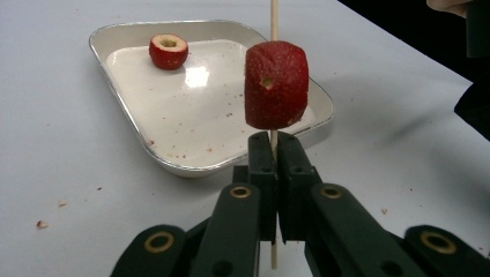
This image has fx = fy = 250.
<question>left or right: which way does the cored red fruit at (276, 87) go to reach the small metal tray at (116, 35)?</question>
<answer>Left</answer>
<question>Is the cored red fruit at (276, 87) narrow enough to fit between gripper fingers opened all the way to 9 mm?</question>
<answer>No</answer>
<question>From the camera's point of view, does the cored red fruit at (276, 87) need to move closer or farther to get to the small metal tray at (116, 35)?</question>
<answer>Farther</answer>
